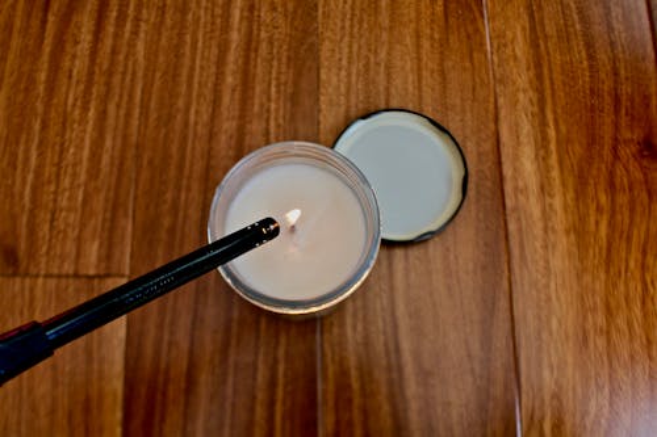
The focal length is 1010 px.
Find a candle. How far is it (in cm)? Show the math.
Position in the image: (306, 226)
Edges: (277, 145), (319, 309)
Span in the image = sqrt((319 - 277)**2 + (309 - 145)**2) = 169 px
Real span ~ 7.4 cm
Distance = focal length * real span / span in the image = 1010 * 7.4 / 169 = 44.2 cm
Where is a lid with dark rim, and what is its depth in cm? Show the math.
Position in the image: (407, 171)
Edges: (371, 113), (443, 227)
Span in the image = sqrt((443 - 371)**2 + (227 - 113)**2) = 135 px
Real span ~ 6.4 cm
Distance = focal length * real span / span in the image = 1010 * 6.4 / 135 = 47.9 cm
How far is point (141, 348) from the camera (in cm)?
45.8
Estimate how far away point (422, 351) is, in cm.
45.8
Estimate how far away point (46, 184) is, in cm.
47.5
